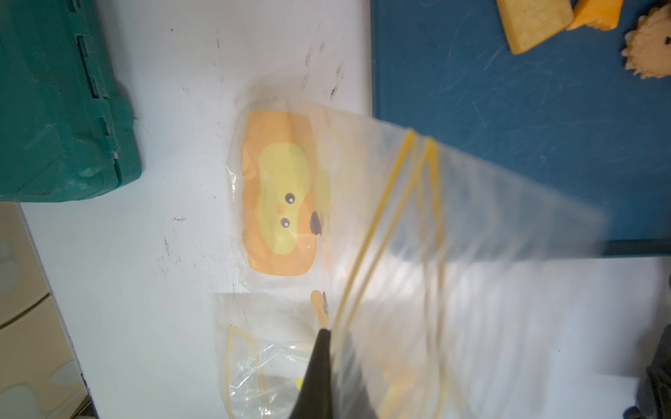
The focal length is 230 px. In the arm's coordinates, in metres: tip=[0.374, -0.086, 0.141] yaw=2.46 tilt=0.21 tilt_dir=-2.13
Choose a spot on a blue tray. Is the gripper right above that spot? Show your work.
Blue tray: at (548, 111)
Spot straight below the gripper: (338, 231)
Error right in the image ~ 0.154 m
Error up in the image ~ 0.094 m
Image right, in the arm's axes = (cos(yaw), sin(yaw)) = (cos(2.46), sin(2.46)) = (-0.777, 0.630)
Image up, in the arm's axes = (-sin(yaw), cos(yaw)) = (-0.630, -0.777)
Move = error right * image right + error up * image up = 0.154 * (-0.777, 0.630) + 0.094 * (-0.630, -0.777) = (-0.179, 0.024) m
Target = tip + move = (0.374, -0.086) + (-0.179, 0.024) = (0.195, -0.062) m
Distance to move = sqrt((-0.179)**2 + 0.024**2) = 0.181 m
Lined up (within 0.02 m)? 0.181 >= 0.02, so no
